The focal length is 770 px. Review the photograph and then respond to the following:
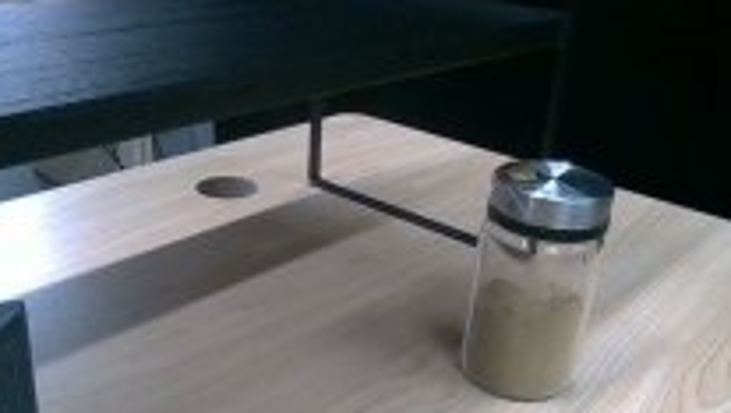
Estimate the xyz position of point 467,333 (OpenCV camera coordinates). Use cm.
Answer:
(6.5, 8.3, 49.4)

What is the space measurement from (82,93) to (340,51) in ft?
0.52

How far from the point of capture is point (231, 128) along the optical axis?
1.77 m

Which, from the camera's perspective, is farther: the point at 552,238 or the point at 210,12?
the point at 210,12

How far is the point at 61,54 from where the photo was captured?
1.219ft

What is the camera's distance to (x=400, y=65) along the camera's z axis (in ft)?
1.49

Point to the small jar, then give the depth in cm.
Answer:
(531, 280), 45.3 cm

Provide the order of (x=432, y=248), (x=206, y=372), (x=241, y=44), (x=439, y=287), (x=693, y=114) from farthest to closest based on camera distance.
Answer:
(x=693, y=114) > (x=432, y=248) > (x=439, y=287) > (x=206, y=372) > (x=241, y=44)

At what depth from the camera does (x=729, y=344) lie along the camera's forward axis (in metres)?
0.56

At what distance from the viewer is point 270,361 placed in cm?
49.5

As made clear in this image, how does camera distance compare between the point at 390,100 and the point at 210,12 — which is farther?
the point at 390,100

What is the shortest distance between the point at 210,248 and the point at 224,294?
82mm

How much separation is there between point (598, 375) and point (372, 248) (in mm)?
230

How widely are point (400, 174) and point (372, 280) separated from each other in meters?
0.25

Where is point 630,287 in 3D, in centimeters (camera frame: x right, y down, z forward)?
(21.5, 6.8, 63.9)

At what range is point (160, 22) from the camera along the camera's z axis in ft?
1.54

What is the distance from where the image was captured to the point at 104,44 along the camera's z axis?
0.40 m

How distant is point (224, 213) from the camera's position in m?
0.72
